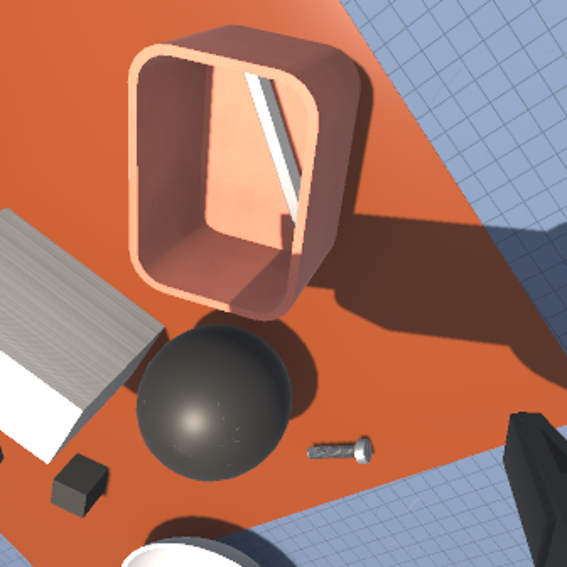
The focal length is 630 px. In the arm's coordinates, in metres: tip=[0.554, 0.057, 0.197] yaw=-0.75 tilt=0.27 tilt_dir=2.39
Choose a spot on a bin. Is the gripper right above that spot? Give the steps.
Bin: pixel (226, 171)
Where the gripper would land: (388, 201)
Offset right in the picture ≈ -0.069 m
Offset up in the picture ≈ 0.005 m
Picture right, in the arm's axes = (cos(yaw), sin(yaw)) = (cos(-0.75), sin(-0.75)) = (0.732, -0.682)
Picture up, in the arm's axes = (-sin(yaw), cos(yaw)) = (0.682, 0.732)
Move = offset right * picture right + offset up * picture up = -0.069 * (0.732, -0.682) + 0.005 * (0.682, 0.732) = (-0.047, 0.051) m
New position = tip + move = (0.554, 0.057) + (-0.047, 0.051) = (0.507, 0.108) m
Length of the move = sqrt((-0.047)^2 + 0.051^2) = 0.069 m
Lined up (within 0.02 m)? 0.069 >= 0.02, so no
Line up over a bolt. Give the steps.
Bolt: pixel (343, 451)
Where the gripper would land: (388, 201)
Offset right in the picture ≈ -0.015 m
Offset up in the picture ≈ -0.130 m
Picture right, in the arm's axes = (cos(yaw), sin(yaw)) = (cos(-0.75), sin(-0.75)) = (0.732, -0.682)
Picture up, in the arm's axes = (-sin(yaw), cos(yaw)) = (0.682, 0.732)
Move = offset right * picture right + offset up * picture up = -0.015 * (0.732, -0.682) + (-0.130) * (0.682, 0.732) = (-0.100, -0.085) m
New position = tip + move = (0.554, 0.057) + (-0.100, -0.085) = (0.454, -0.028) m
Length of the move = sqrt((-0.100)^2 + (-0.085)^2) = 0.131 m
Lined up before the move (within 0.02 m)? 0.131 >= 0.02, so no
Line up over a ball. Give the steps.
Ball: pixel (213, 402)
Where the gripper would land: (388, 201)
Offset right in the picture ≈ -0.056 m
Offset up in the picture ≈ -0.069 m
Picture right, in the arm's axes = (cos(yaw), sin(yaw)) = (cos(-0.75), sin(-0.75)) = (0.732, -0.682)
Picture up, in the arm's axes = (-sin(yaw), cos(yaw)) = (0.682, 0.732)
Move = offset right * picture right + offset up * picture up = -0.056 * (0.732, -0.682) + (-0.069) * (0.682, 0.732) = (-0.088, -0.012) m
New position = tip + move = (0.554, 0.057) + (-0.088, -0.012) = (0.466, 0.045) m
Length of the move = sqrt((-0.088)^2 + (-0.012)^2) = 0.089 m
Lined up before the move (within 0.02 m)? 0.089 >= 0.02, so no
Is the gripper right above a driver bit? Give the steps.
Driver bit: pixel (275, 140)
Where the gripper would land: (388, 201)
Offset right in the picture ≈ -0.044 m
Offset up in the picture ≈ 0.023 m
Picture right, in the arm's axes = (cos(yaw), sin(yaw)) = (cos(-0.75), sin(-0.75)) = (0.732, -0.682)
Picture up, in the arm's axes = (-sin(yaw), cos(yaw)) = (0.682, 0.732)
Move = offset right * picture right + offset up * picture up = -0.044 * (0.732, -0.682) + 0.023 * (0.682, 0.732) = (-0.017, 0.047) m
New position = tip + move = (0.554, 0.057) + (-0.017, 0.047) = (0.537, 0.104) m
Length of the move = sqrt((-0.017)^2 + 0.047^2) = 0.050 m
Lined up (within 0.02 m)? 0.050 >= 0.02, so no
